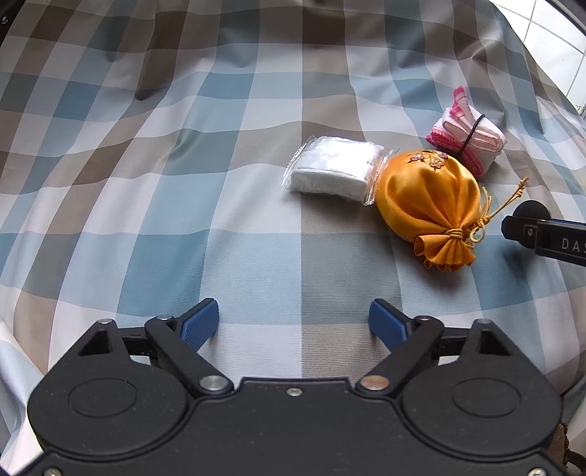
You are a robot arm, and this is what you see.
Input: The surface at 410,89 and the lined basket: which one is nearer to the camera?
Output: Can't see any lined basket
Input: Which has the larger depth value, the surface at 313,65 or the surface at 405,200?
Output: The surface at 313,65
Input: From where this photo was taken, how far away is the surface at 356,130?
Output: Approximately 25.6 centimeters
